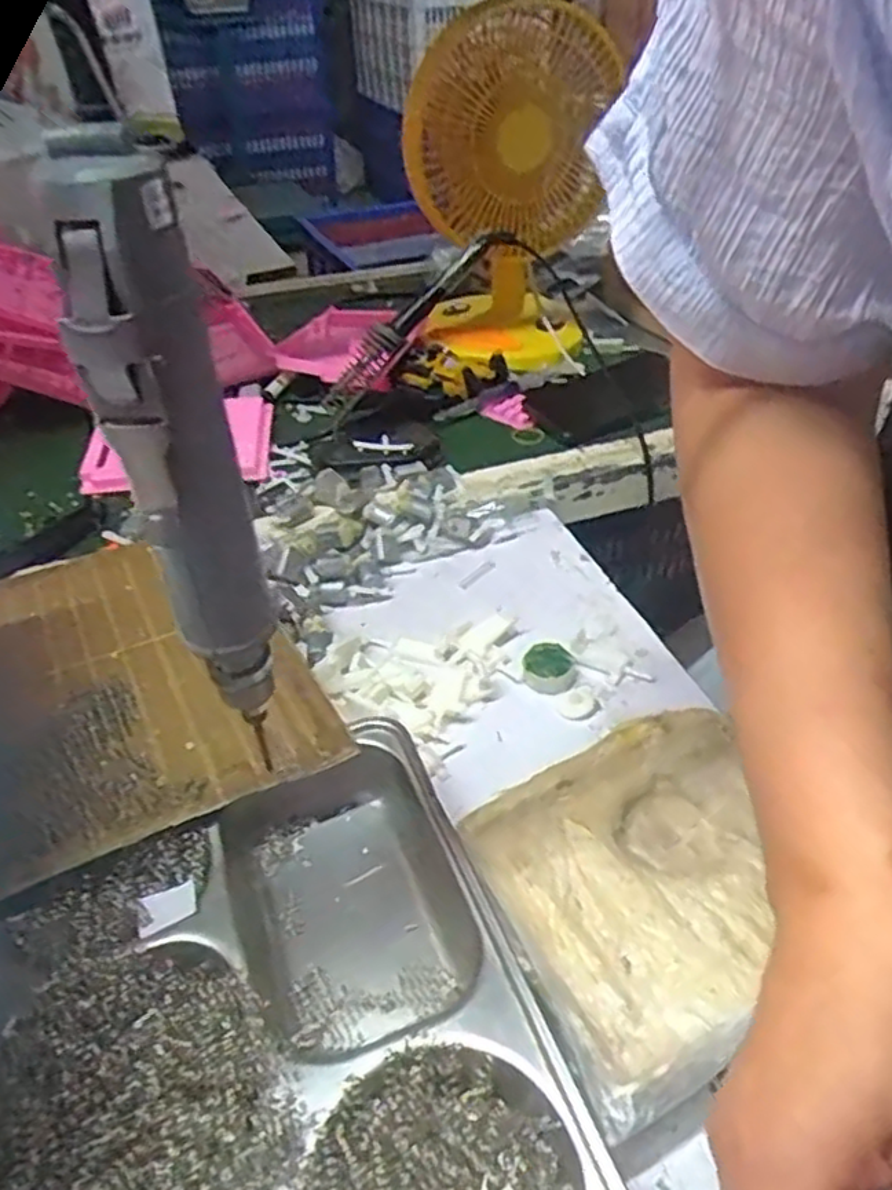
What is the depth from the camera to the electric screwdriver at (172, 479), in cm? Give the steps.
Edges: (120, 127), (268, 767)
Real size parallel to the image plane ≈ 19.8 cm
Size in the image = √((268 - 120)² + (767 - 127)²) = 657 px
Focal length ≈ 860 px
Depth = focal length · real size / size in the image = 860 · 19.8 / 657 = 25.9 cm
